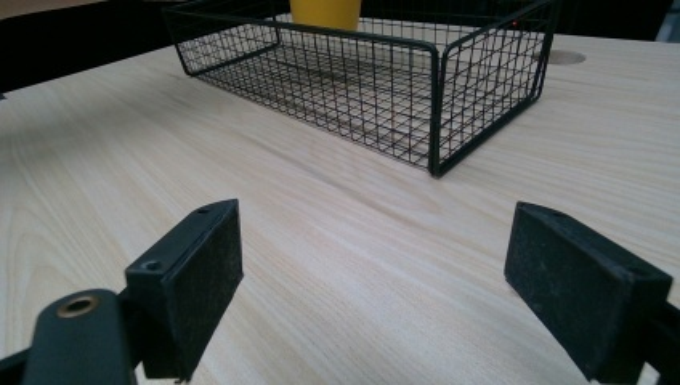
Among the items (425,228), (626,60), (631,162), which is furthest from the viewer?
(626,60)

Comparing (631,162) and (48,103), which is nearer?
(631,162)

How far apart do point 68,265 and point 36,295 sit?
20 mm

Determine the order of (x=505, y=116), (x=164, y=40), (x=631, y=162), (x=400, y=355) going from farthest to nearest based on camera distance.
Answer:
(x=164, y=40)
(x=505, y=116)
(x=631, y=162)
(x=400, y=355)

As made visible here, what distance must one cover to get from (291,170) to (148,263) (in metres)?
0.180

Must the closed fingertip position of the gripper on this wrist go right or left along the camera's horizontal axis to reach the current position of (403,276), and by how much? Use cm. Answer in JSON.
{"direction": "right", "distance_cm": 2.0}

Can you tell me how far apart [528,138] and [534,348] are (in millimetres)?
159

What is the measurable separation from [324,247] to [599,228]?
0.445ft

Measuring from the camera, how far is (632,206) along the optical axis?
0.588 feet

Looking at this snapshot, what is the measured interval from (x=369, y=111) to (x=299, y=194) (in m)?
0.120

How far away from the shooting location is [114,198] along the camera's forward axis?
23.9cm

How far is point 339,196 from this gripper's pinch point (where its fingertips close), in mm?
101

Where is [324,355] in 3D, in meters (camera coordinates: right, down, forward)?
(-0.006, 0.063, 0.134)

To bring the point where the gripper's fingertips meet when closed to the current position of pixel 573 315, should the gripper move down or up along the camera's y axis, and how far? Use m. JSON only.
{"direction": "down", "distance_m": 0.017}

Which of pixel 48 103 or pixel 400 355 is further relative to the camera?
pixel 48 103

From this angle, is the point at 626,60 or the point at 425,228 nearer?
the point at 425,228

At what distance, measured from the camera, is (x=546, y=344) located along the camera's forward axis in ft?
0.421

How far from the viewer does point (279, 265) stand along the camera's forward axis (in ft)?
0.569

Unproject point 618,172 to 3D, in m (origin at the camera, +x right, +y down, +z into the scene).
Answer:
(0.163, -0.011, 0.202)

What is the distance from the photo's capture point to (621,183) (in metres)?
0.193

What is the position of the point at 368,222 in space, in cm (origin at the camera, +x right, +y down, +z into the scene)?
(1.6, 1.6, 19.2)

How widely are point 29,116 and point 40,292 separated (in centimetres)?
32.0

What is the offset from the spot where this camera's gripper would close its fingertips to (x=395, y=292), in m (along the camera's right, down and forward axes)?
(0.016, 0.038, 0.041)

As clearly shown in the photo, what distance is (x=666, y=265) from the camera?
0.149 m

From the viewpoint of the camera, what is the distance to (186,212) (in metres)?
0.218

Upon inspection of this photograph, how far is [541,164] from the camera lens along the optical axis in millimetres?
215

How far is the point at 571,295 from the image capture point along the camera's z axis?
6.6 cm
